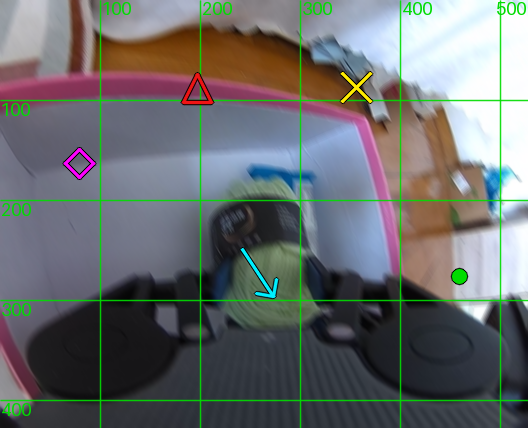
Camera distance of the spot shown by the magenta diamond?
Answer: 14.2 centimeters
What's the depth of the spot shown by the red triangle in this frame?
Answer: 10.9 centimeters
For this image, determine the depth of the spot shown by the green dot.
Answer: 108.9 centimeters
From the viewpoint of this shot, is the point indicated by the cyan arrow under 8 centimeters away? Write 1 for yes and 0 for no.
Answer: 0
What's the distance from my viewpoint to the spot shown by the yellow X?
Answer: 49.6 centimeters
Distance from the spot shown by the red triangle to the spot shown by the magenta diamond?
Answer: 11.2 centimeters
